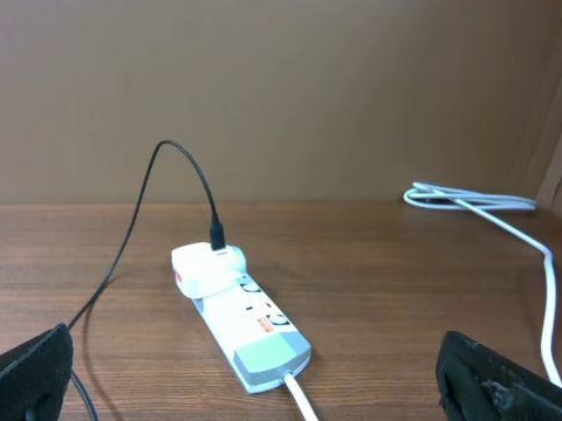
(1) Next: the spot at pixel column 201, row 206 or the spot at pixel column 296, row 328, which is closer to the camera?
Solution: the spot at pixel column 296, row 328
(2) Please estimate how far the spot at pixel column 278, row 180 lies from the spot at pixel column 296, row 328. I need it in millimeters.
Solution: roughly 312 mm
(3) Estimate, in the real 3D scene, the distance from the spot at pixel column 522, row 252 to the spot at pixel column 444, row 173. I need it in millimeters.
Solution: roughly 185 mm
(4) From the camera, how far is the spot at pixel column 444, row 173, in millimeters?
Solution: roughly 669 mm
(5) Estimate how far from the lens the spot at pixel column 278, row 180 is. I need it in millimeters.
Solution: roughly 637 mm
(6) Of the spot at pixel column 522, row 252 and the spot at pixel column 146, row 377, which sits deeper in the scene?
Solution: the spot at pixel column 522, row 252
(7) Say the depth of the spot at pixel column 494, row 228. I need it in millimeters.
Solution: roughly 595 mm
